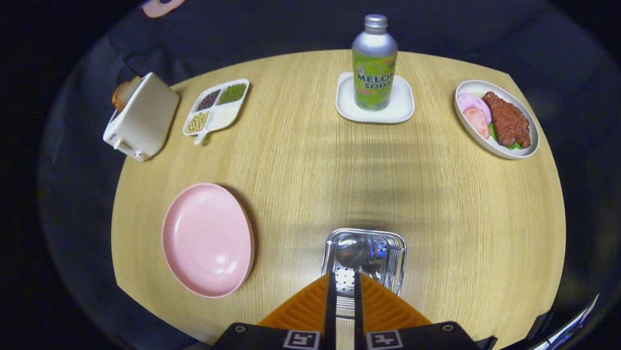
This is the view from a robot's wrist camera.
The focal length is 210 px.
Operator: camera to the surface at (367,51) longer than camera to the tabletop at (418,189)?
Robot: no
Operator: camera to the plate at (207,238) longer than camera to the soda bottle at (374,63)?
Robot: yes
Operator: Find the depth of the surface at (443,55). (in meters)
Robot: 0.418 m
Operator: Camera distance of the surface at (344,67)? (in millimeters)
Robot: 408 mm
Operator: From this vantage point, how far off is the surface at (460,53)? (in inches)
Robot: 15.2 in
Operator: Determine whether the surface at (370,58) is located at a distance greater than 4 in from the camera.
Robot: yes
